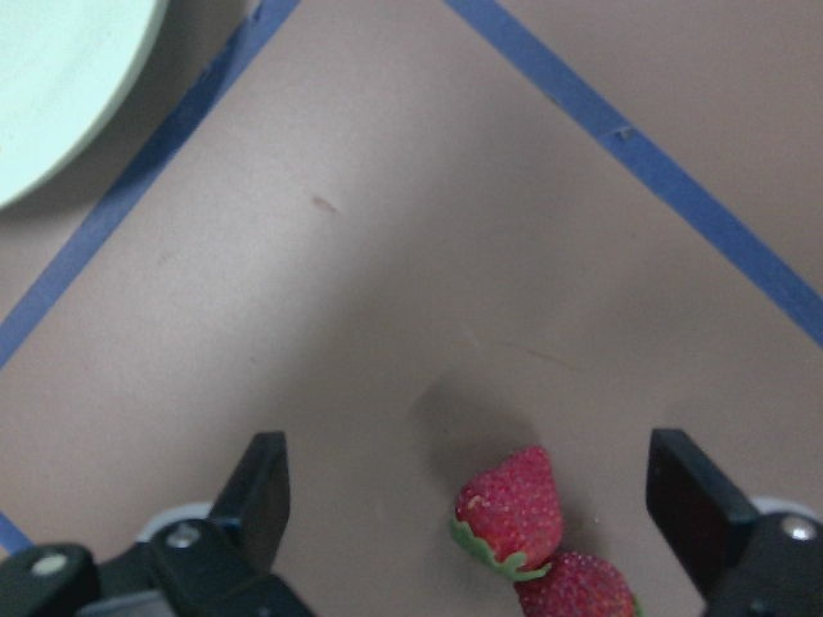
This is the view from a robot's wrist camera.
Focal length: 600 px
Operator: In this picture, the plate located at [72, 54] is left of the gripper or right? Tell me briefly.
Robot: Left, judging by the image.
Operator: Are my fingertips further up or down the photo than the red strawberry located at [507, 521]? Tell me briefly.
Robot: The fingertips are further up in the photo.
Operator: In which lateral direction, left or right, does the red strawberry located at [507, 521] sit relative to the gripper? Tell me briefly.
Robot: Going by the photo, right.
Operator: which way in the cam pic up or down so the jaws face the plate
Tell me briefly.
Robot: Up, as the camera sees it.
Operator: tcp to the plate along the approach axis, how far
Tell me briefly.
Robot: Something like 1.5 inches.
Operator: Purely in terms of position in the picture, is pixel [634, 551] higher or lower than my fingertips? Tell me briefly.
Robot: Pixel [634, 551] is lower in the picture.
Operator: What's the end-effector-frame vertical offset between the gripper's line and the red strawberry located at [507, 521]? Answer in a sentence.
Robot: I'd say 0.7 inches down.
